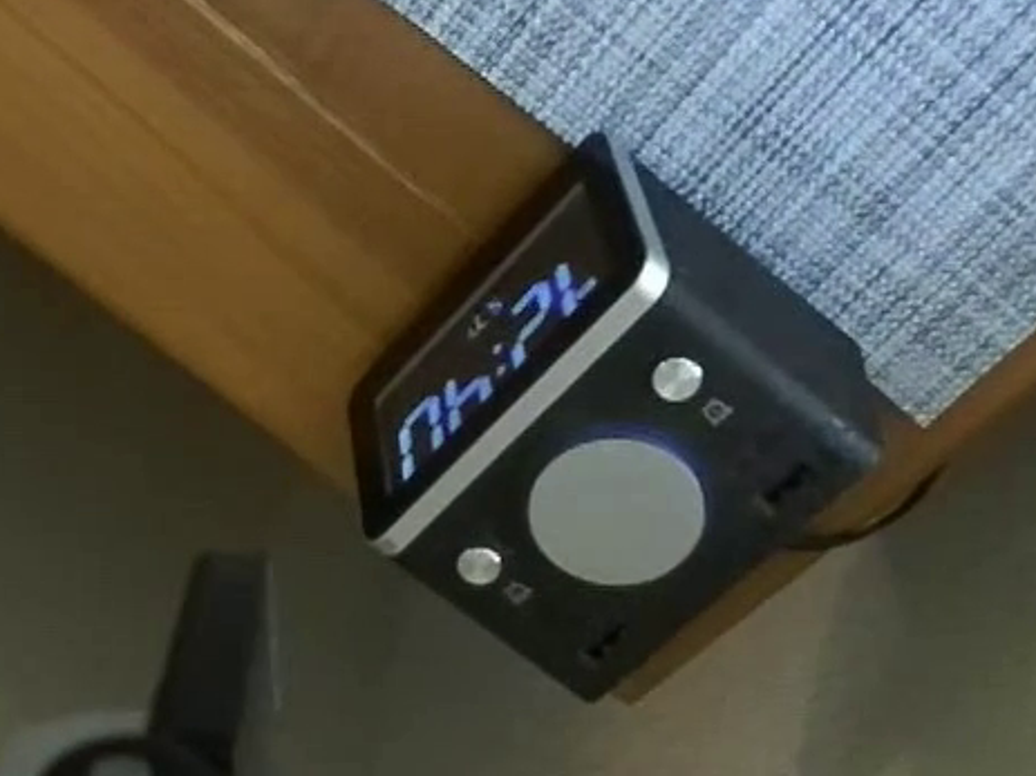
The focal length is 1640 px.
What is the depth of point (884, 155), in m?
0.39
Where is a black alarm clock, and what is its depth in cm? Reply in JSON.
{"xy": [623, 412], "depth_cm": 35.2}
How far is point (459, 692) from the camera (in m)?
0.74
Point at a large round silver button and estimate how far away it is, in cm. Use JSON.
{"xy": [611, 502], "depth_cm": 35.8}
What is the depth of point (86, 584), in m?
0.72
